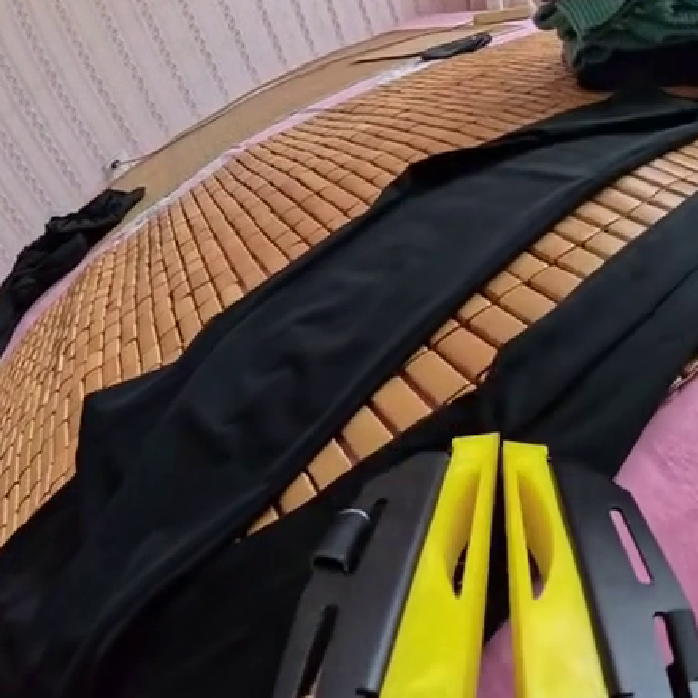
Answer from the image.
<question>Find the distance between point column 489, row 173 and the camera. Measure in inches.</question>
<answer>Roughly 19 inches from the viewpoint.</answer>
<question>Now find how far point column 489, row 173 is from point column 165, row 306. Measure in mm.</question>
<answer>Somewhere around 453 millimetres.</answer>
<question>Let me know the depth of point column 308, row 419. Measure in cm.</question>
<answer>Depth: 33 centimetres.</answer>
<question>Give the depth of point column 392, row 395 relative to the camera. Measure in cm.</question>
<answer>32 centimetres.</answer>
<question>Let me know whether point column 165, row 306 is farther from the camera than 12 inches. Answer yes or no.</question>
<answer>Yes</answer>
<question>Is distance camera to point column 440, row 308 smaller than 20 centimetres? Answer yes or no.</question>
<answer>No</answer>
